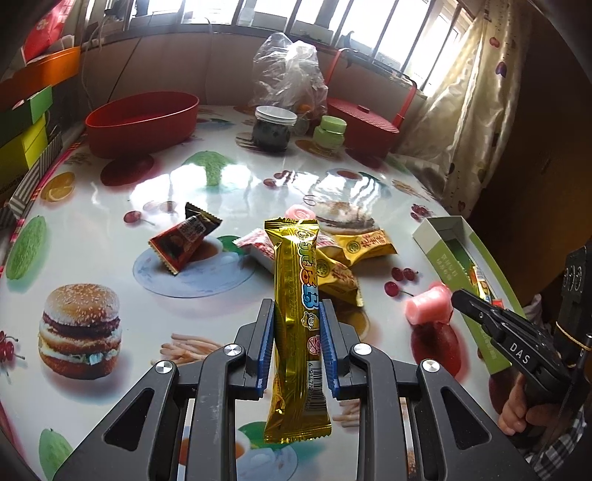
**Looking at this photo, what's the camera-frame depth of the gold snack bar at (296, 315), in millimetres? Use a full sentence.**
In this image, the depth of the gold snack bar at (296, 315) is roughly 107 mm.

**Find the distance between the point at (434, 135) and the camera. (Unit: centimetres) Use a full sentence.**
Relative to the camera, the point at (434, 135) sits at a depth of 66.3 cm.

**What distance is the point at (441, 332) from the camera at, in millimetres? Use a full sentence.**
Looking through the camera, the point at (441, 332) is about 207 mm away.

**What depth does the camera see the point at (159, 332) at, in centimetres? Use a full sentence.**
The distance from the camera to the point at (159, 332) is 13.9 cm.

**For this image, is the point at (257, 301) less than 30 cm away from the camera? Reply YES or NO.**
YES

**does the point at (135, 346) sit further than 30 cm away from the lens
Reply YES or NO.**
NO

